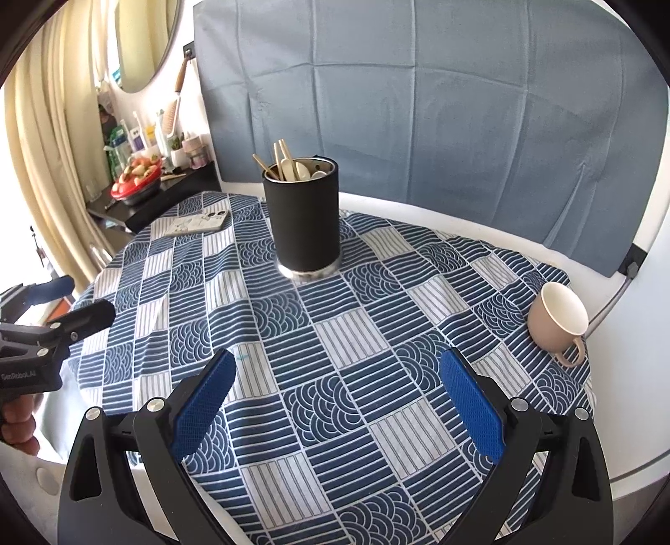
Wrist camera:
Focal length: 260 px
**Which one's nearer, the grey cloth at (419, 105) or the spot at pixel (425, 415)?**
the spot at pixel (425, 415)

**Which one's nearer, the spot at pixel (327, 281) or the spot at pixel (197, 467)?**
the spot at pixel (197, 467)

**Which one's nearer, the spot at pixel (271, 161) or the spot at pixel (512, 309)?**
the spot at pixel (512, 309)

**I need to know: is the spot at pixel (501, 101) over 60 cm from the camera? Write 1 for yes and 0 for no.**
0

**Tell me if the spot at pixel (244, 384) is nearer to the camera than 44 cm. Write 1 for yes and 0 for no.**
1

